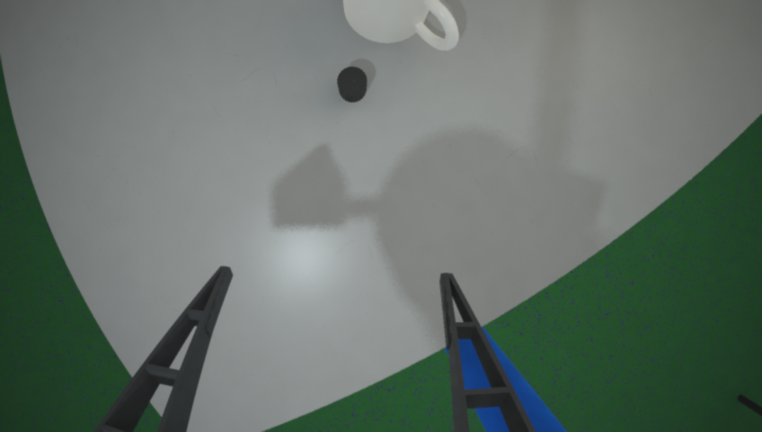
<question>How far away from the fingertips is the cap @ <352, 84>?</question>
<answer>180mm.</answer>
<question>Does the end effector have to travel left to line up with pixel <106, 58>? Return a boolean.</question>
<answer>True</answer>
<question>Tell me how much farther the gripper must advance to line up with pixel <483, 233>.</question>
<answer>146mm.</answer>
<question>What's the approach-axis offset to pixel <106, 58> from the fingertips?</question>
<answer>219mm.</answer>
